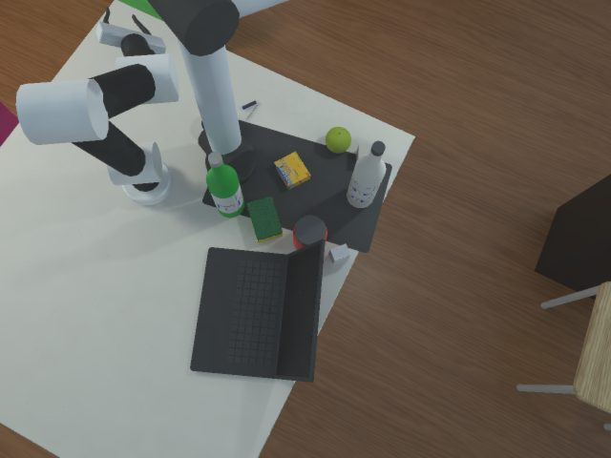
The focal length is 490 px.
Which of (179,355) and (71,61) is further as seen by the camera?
(71,61)

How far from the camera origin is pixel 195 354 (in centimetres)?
122.4

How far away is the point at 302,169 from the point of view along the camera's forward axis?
4.473 ft

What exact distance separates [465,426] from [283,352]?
120.0 cm

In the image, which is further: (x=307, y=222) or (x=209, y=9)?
(x=307, y=222)

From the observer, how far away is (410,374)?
81.49 inches

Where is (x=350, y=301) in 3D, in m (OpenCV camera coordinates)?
(0.200, 0.318, 2.154)

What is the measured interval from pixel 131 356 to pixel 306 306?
1.551 ft

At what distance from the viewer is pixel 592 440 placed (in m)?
2.02

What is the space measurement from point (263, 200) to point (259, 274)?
199 millimetres

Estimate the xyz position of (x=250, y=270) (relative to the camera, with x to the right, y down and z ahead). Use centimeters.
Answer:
(-14.5, 11.0, 129.0)

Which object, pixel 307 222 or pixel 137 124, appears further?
pixel 137 124

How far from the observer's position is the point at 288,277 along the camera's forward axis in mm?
1266

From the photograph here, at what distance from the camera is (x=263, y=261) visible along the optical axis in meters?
1.30

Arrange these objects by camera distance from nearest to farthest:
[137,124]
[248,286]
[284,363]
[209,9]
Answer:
[209,9], [284,363], [248,286], [137,124]

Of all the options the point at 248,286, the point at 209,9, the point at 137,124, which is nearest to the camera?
the point at 209,9

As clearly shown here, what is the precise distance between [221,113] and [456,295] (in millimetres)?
1516

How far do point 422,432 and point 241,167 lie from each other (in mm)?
1386

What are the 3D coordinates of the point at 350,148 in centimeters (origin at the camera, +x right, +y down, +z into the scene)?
(13.2, -23.4, 141.9)

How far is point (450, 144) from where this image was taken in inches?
94.31

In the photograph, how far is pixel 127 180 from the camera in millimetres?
1219

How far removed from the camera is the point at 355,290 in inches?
85.37

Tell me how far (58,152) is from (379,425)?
156.2cm
